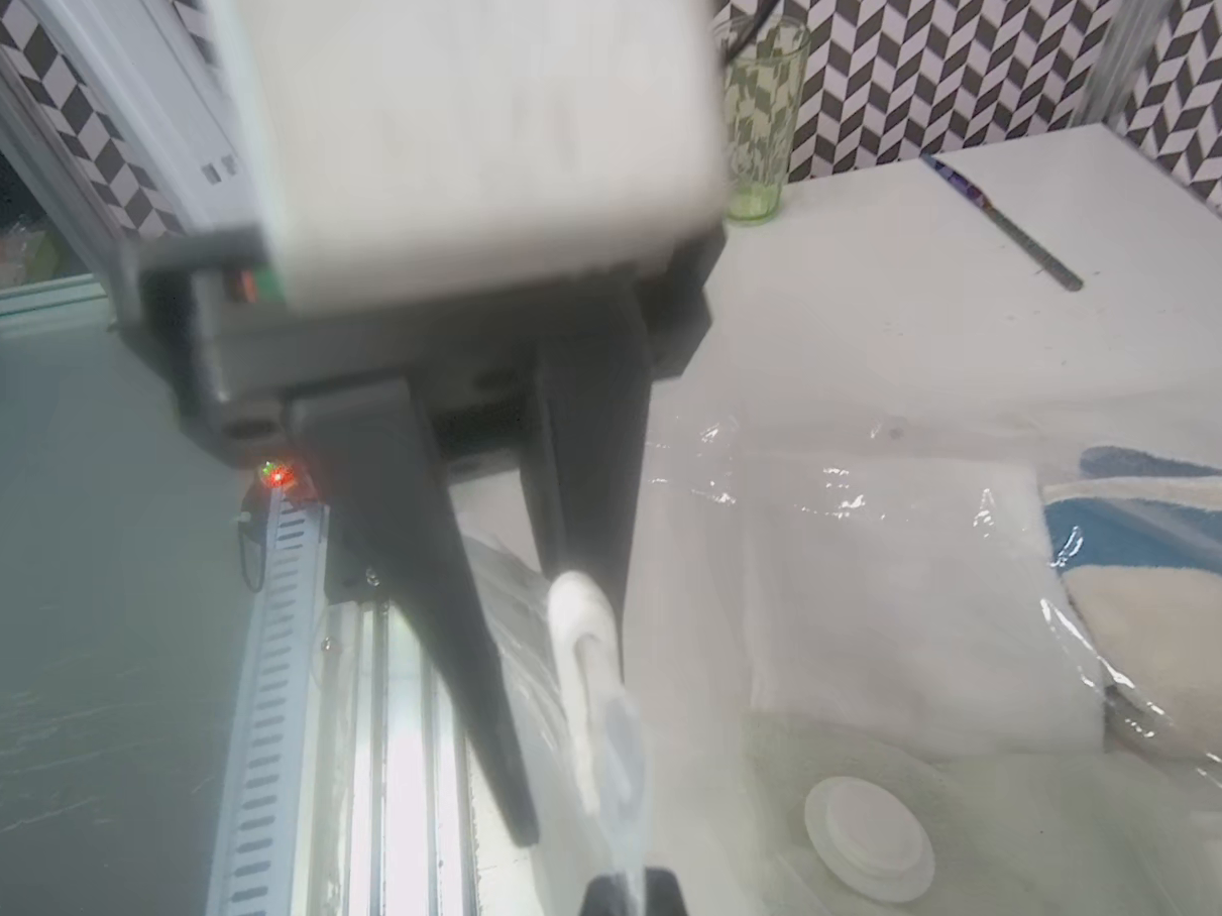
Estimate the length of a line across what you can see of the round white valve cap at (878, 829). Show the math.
Physical span ≈ 4.5 cm
Endpoints: (834, 874), (903, 805)
Apparent span = √((903 - 834)² + (874 - 805)²) = 98 px
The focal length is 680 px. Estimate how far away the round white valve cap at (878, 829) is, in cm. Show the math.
Distance from the camera = focal length × physical span / apparent span = 680 × 4.5 / 98 = 31.2 cm
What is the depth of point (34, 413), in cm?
58.1
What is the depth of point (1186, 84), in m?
0.608
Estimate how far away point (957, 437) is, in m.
0.465
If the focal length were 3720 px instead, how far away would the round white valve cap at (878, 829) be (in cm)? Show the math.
Distance from the camera = focal length × physical span / apparent span = 3720 × 4.5 / 98 = 170.8 cm
